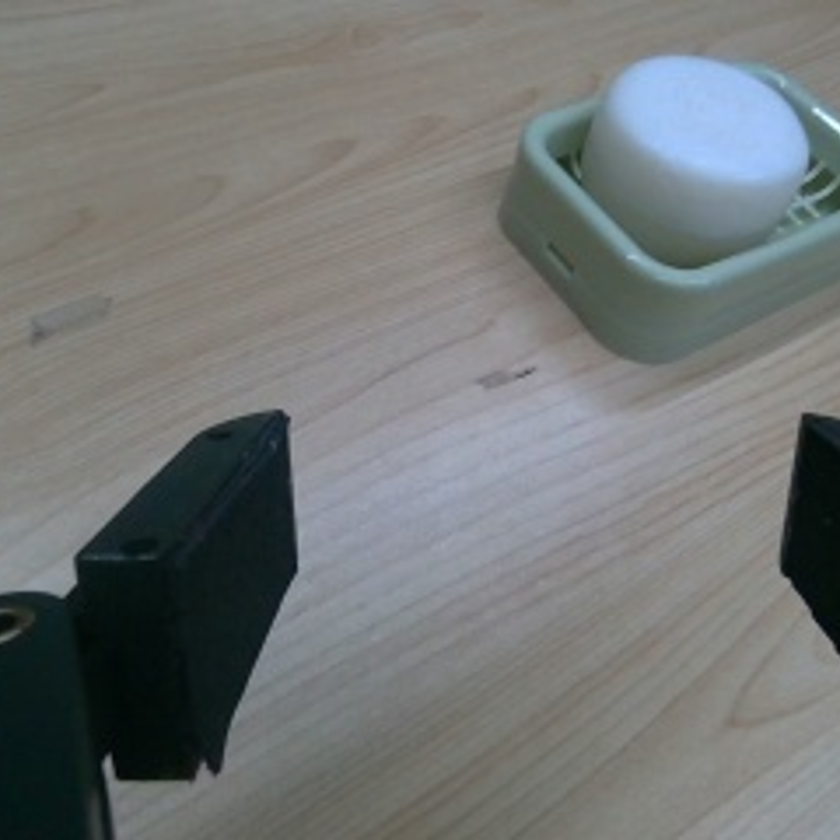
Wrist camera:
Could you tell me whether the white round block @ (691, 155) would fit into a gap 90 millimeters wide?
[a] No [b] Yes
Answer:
b
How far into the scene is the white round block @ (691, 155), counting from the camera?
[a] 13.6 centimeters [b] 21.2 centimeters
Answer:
b
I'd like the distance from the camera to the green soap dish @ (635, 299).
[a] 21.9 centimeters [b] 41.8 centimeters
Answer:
a
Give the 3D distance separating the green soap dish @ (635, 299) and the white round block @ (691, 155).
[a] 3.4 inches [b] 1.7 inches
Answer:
b
